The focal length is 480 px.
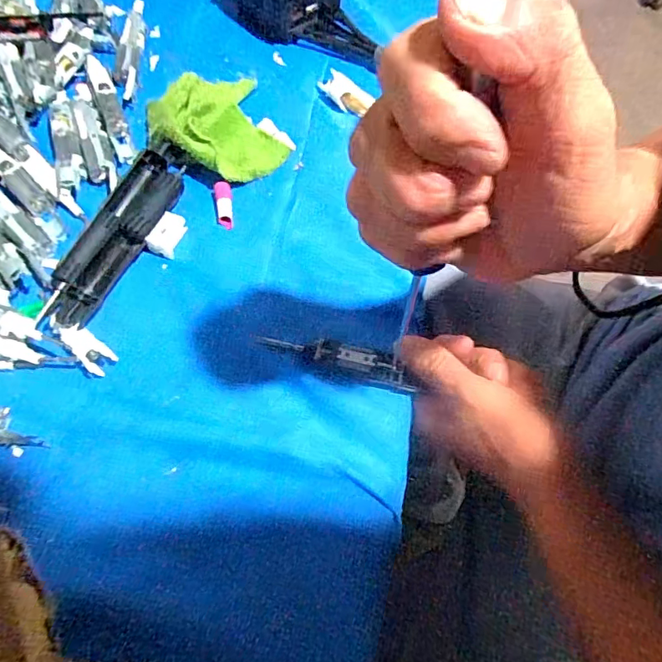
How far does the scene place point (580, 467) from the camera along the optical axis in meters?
0.312

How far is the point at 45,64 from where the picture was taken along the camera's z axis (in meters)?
0.380

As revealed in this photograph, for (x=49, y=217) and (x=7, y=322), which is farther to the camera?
(x=49, y=217)

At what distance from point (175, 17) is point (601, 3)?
1.489 metres

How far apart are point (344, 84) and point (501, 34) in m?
0.313

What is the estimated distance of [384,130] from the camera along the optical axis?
14.6 cm

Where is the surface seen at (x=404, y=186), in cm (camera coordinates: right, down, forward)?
(2.3, -4.4, 14.9)

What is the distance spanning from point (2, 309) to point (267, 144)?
0.731ft

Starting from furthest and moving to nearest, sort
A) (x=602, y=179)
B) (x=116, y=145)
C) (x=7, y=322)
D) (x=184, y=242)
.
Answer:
(x=116, y=145) > (x=184, y=242) > (x=7, y=322) > (x=602, y=179)

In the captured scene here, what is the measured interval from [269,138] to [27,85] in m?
0.190

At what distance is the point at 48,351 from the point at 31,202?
0.121 m

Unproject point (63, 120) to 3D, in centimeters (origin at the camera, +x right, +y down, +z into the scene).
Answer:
(-20.9, -16.4, 37.8)

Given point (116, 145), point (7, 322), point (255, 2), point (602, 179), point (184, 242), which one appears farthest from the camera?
point (255, 2)

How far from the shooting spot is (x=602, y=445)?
31.3 centimetres

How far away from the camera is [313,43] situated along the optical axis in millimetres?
445

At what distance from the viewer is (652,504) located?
0.936 ft

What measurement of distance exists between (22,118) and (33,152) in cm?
3.8

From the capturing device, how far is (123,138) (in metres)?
0.389

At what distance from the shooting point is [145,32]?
0.441 metres

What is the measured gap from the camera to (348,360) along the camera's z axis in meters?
0.304

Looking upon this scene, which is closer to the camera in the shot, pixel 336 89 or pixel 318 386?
pixel 318 386

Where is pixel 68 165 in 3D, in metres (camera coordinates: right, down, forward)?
(-0.193, -0.122, 0.357)
